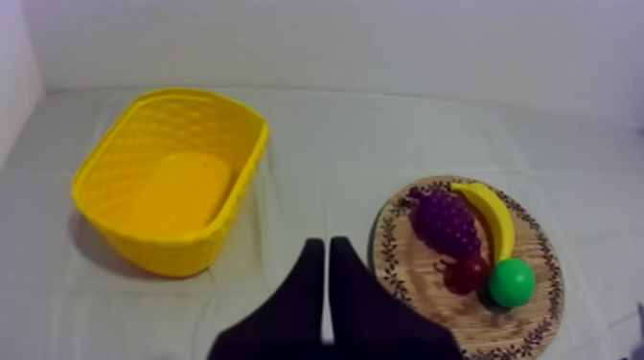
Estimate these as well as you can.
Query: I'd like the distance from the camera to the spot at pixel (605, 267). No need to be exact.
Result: About 21 in
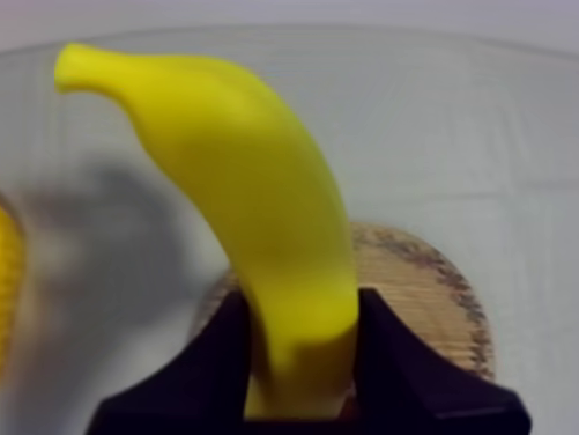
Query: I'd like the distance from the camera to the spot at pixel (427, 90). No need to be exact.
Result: About 20 in
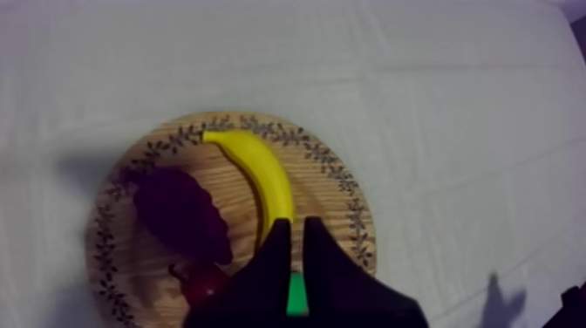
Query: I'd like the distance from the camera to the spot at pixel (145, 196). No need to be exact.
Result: About 11 in
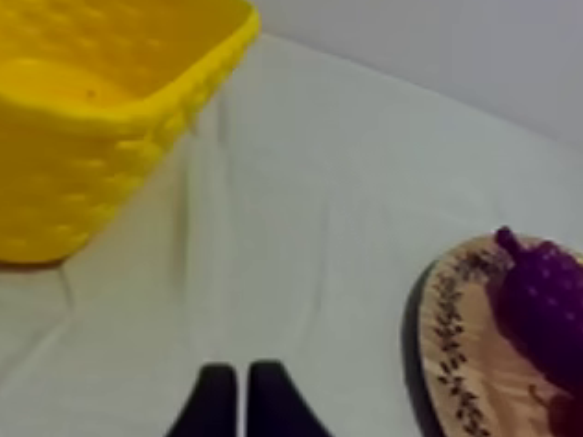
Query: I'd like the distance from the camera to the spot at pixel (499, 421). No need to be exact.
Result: About 16 in
